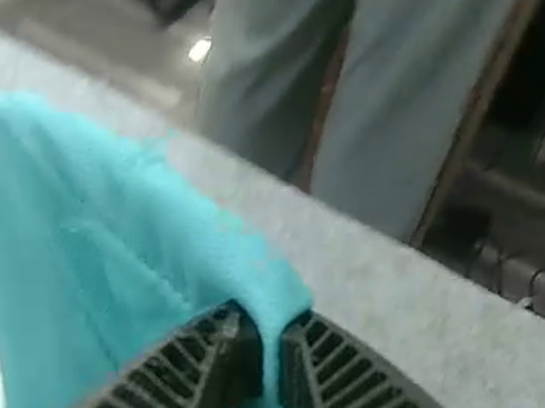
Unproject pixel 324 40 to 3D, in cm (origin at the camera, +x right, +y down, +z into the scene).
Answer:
(7.0, -22.0, 94.2)

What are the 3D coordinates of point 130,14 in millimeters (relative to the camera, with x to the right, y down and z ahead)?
(-376, -501, 1876)

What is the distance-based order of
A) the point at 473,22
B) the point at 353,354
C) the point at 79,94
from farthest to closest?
1. the point at 473,22
2. the point at 79,94
3. the point at 353,354

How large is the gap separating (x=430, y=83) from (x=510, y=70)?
0.891 m

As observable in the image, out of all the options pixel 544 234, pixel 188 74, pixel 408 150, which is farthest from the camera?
pixel 188 74

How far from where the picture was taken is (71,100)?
1.876 ft

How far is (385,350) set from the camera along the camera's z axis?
448 mm

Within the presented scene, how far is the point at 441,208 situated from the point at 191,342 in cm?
143.0

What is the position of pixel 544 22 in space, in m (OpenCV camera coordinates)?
(0.615, -0.411, 1.562)

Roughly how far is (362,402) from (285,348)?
2.5 cm

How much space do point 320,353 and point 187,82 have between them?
5.414 ft

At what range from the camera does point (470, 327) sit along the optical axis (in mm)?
466

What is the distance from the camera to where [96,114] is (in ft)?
1.850

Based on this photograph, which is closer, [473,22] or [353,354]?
[353,354]

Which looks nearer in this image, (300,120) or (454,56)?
(454,56)

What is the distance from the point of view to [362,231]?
1.681 feet

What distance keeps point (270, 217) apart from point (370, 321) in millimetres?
107

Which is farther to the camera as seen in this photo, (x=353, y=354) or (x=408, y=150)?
(x=408, y=150)

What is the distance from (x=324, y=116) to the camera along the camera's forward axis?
1.062 metres

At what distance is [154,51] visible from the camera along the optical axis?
5.855ft

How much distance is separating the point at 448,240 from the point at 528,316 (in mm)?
989

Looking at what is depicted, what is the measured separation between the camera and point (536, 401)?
1.427ft

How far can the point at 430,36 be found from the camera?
2.722 feet
